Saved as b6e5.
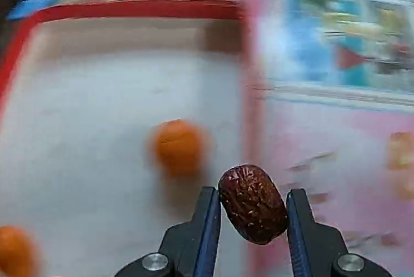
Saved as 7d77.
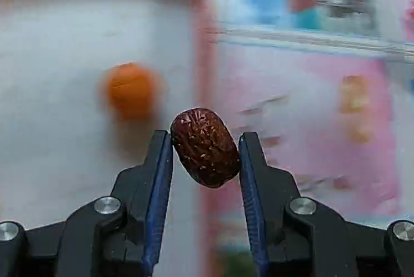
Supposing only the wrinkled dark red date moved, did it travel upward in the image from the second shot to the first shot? No.
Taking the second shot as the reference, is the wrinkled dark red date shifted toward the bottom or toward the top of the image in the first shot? Toward the bottom.
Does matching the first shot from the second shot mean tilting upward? Yes.
